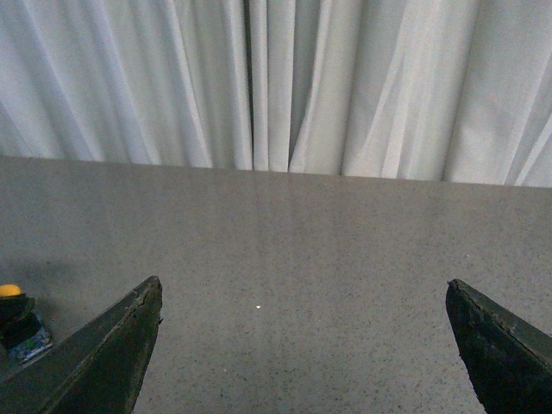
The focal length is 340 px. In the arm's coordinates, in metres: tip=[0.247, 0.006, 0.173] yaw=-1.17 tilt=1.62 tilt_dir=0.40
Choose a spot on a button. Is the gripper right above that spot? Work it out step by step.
Button: at (10, 292)
Where the gripper would land: below the image
Offset right in the image ≈ -0.268 m
Offset up in the image ≈ 0.177 m
Image right, in the arm's axes = (cos(yaw), sin(yaw)) = (cos(-1.17), sin(-1.17)) = (0.390, -0.921)
Image up, in the arm's axes = (-sin(yaw), cos(yaw)) = (0.921, 0.390)
Move = offset right × image right + offset up × image up = -0.268 × (0.390, -0.921) + 0.177 × (0.921, 0.390) = (0.058, 0.316) m
New position = tip + move = (0.247, 0.006) + (0.058, 0.316) = (0.305, 0.322) m
Length of the move = √(0.058² + 0.316²) = 0.321 m
Lined up (within 0.02 m)? 0.321 ≥ 0.02, so no
